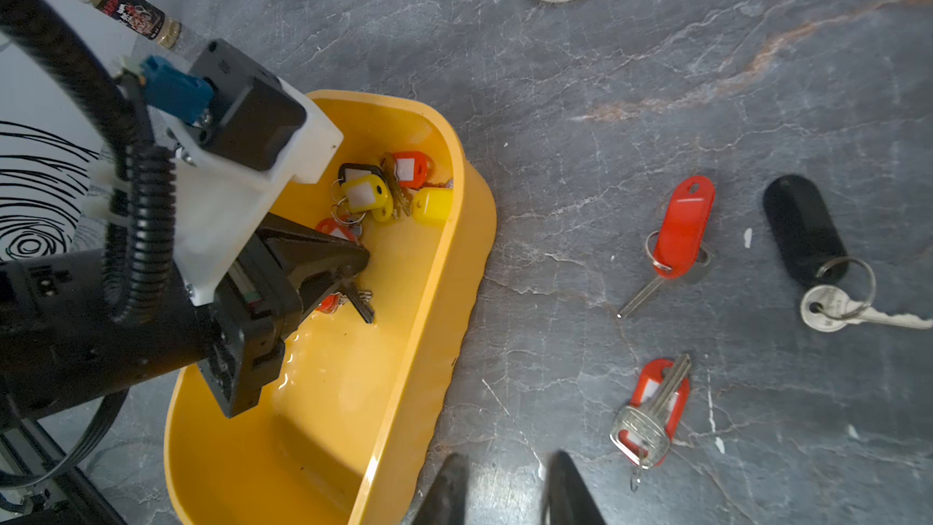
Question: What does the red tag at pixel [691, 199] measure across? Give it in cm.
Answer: 1.9cm.

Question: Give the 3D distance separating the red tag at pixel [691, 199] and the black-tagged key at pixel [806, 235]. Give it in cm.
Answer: 4.8cm.

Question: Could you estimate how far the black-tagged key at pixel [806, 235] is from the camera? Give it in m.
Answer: 0.158m.

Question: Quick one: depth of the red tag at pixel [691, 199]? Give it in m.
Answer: 0.174m.

